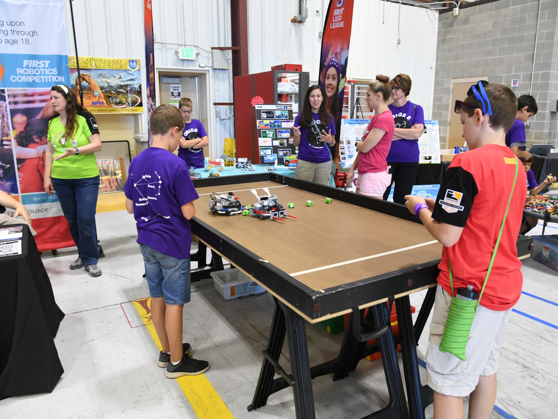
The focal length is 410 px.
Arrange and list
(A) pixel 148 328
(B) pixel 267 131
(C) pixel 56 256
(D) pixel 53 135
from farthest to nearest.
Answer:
(B) pixel 267 131 > (C) pixel 56 256 > (D) pixel 53 135 > (A) pixel 148 328

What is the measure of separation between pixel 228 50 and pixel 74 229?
478 centimetres

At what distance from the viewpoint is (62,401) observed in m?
2.10

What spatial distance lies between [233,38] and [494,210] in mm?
6986

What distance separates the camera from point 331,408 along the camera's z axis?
2.06 metres

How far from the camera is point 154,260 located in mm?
2162

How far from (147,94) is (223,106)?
1.50 metres

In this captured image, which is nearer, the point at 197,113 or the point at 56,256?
the point at 56,256

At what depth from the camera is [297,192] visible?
3.23 metres

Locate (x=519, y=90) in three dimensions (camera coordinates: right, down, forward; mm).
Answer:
(5152, -2556, 8696)

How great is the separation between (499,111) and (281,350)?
5.45 feet

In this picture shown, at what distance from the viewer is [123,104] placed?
6632 millimetres

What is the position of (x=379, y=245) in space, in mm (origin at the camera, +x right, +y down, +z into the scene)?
(479, 170, 1950)

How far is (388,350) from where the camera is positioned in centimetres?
180

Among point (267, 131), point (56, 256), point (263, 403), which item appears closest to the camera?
point (263, 403)

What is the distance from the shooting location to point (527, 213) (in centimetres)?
380

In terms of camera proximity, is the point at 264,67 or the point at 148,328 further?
the point at 264,67

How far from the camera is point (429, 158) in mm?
6020

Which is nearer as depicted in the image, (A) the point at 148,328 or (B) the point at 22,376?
(B) the point at 22,376

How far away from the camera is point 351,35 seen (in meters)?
8.68

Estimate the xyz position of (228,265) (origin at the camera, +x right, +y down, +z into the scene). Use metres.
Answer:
(-0.48, 0.54, 3.90)

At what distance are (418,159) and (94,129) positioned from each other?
2.93 meters

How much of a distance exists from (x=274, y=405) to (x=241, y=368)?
0.36 metres
